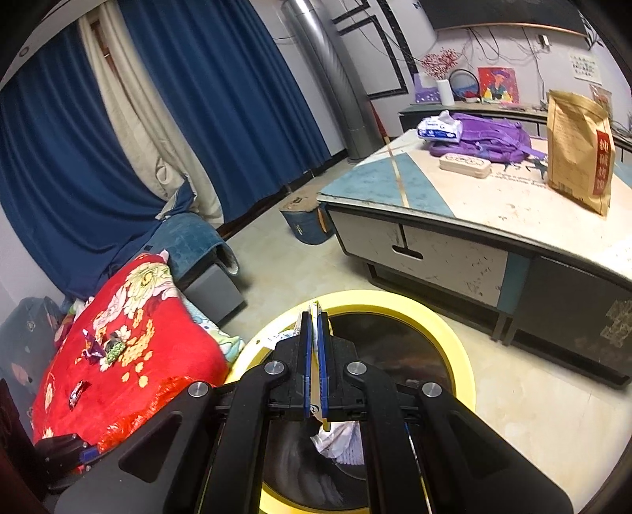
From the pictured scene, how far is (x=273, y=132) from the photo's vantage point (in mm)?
1827

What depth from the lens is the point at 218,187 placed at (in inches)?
69.12

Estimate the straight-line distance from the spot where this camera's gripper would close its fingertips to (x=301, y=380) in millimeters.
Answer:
55

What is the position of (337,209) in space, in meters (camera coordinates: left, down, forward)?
(-0.072, -0.160, 0.762)

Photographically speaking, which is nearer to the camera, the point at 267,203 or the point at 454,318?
the point at 454,318

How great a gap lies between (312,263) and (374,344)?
95.3 cm

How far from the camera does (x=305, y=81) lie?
1823mm

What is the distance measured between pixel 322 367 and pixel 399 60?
2266mm

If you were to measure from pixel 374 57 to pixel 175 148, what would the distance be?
179.2cm

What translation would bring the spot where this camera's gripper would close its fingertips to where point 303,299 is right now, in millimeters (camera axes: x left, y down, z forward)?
(50, 140, 947)

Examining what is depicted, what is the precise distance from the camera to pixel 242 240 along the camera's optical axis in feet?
5.965

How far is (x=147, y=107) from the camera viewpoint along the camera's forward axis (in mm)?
1149

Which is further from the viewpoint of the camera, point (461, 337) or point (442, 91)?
point (442, 91)

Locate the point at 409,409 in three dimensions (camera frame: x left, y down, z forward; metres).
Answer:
(-0.031, 0.049, 0.064)

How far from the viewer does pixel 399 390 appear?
0.073m

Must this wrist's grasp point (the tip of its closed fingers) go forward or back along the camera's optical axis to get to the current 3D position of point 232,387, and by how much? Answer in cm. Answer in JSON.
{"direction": "back", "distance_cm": 5.8}

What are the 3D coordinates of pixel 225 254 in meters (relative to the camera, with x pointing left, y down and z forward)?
(0.415, -0.026, 1.084)

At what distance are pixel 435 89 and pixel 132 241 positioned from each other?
8.112 feet

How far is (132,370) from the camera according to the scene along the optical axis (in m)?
0.224

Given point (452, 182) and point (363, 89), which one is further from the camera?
point (363, 89)

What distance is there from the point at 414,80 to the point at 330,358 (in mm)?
2180

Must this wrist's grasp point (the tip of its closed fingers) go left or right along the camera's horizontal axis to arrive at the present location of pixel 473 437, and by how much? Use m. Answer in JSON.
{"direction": "right", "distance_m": 0.043}

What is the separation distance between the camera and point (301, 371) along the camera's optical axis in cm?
7.9

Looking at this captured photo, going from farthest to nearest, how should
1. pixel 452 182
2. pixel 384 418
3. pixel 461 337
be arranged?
pixel 461 337, pixel 452 182, pixel 384 418

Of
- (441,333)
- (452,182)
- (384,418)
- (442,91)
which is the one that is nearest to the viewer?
(384,418)

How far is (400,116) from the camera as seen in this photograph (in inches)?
57.06

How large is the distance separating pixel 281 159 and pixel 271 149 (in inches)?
5.18
